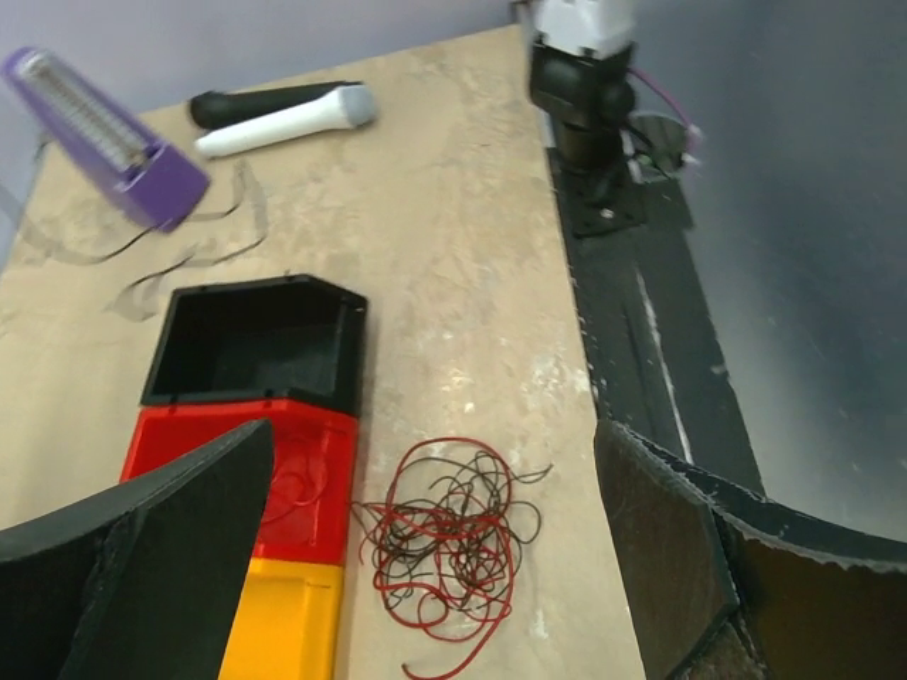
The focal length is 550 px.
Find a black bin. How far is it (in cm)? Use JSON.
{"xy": [269, 339], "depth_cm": 56.4}
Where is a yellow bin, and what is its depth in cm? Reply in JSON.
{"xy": [285, 619], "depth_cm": 44.3}
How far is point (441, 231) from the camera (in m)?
0.59
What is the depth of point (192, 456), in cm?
11.4
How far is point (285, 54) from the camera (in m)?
0.76
